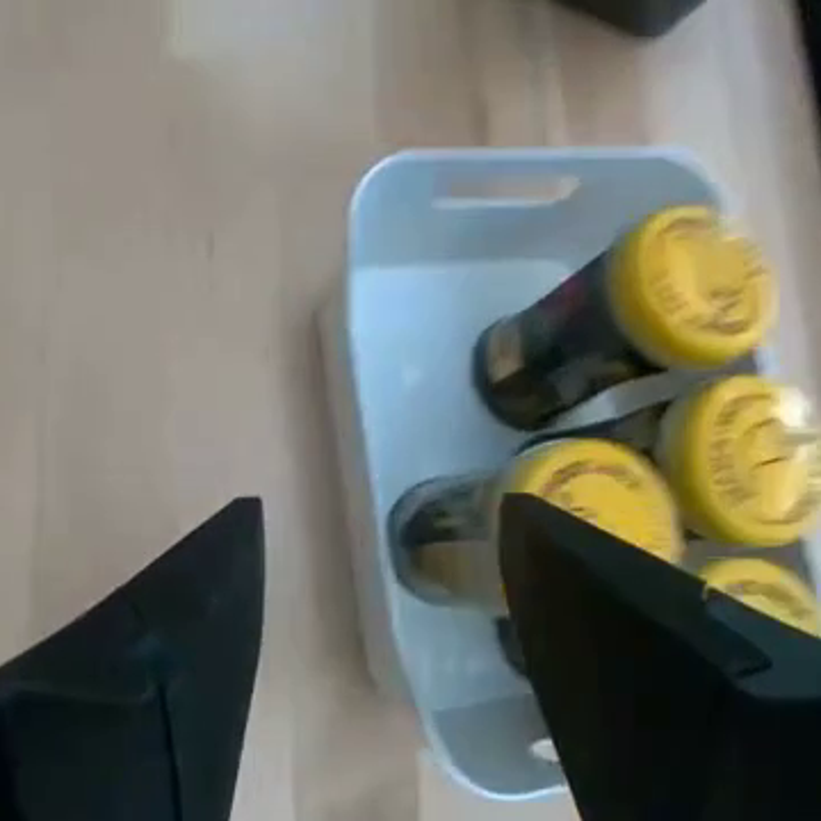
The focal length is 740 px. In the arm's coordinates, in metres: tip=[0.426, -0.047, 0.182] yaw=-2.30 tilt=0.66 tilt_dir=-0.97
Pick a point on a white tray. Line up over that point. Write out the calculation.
White tray: at (466, 242)
Going straight down, the gripper lands at: (245, 589)
Gap right in the image ≈ 0.082 m
Gap up in the image ≈ 0.138 m
Image right, in the arm's axes = (cos(yaw), sin(yaw)) = (cos(-2.30), sin(-2.30)) = (-0.666, -0.746)
Image up, in the arm's axes = (-sin(yaw), cos(yaw)) = (0.746, -0.666)
Move = gap right · image right + gap up · image up = 0.082 · (-0.666, -0.746) + 0.138 · (0.746, -0.666) = (0.048, -0.153) m
Target = tip + move = (0.426, -0.047) + (0.048, -0.153) = (0.474, -0.200) m
Distance to move = √(0.048² + (-0.153)²) = 0.160 m
Lined up before the move (within 0.02 m)? 0.160 ≥ 0.02, so no
